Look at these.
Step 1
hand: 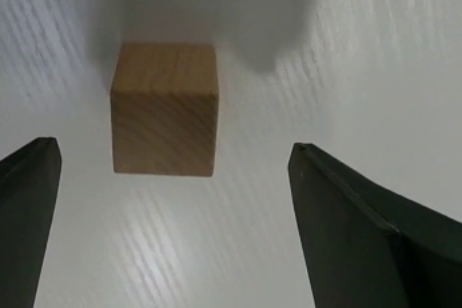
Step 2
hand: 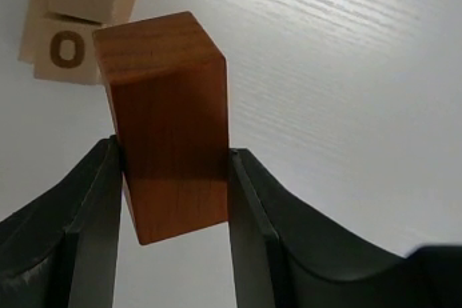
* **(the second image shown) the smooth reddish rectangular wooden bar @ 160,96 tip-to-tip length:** 64 mm
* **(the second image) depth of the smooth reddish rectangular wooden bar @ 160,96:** 131 mm
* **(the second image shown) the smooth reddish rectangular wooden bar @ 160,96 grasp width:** 29 mm
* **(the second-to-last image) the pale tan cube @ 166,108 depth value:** 143 mm
